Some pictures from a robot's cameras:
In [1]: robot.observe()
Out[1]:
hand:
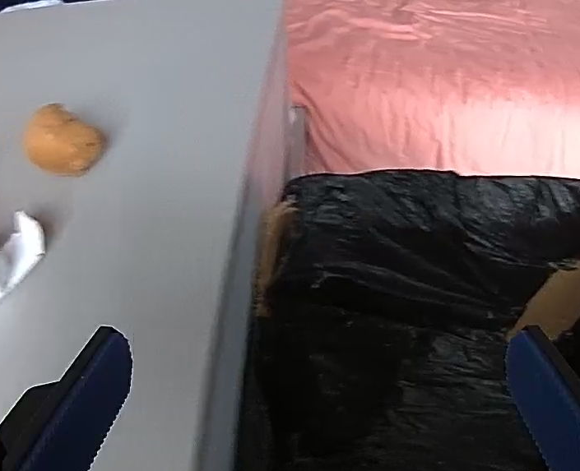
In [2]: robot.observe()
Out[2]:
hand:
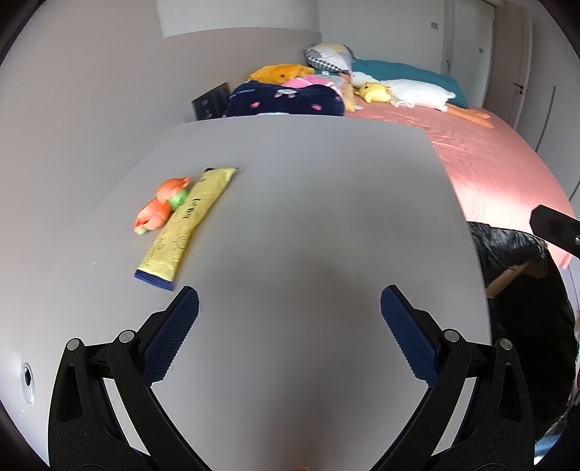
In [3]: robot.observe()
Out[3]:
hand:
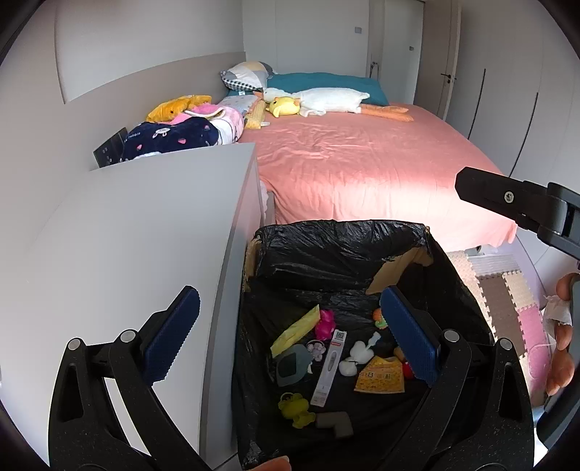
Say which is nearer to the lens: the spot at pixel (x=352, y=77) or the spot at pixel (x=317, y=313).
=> the spot at pixel (x=317, y=313)
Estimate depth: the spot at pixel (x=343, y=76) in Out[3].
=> ~156.5 cm
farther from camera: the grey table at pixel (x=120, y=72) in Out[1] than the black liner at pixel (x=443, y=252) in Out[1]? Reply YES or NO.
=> NO
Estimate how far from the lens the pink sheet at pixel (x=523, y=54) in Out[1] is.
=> ~86.5 cm
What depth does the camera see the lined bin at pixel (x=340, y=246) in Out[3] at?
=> ~37.3 cm
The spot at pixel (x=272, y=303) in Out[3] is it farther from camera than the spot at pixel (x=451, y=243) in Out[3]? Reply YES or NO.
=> NO
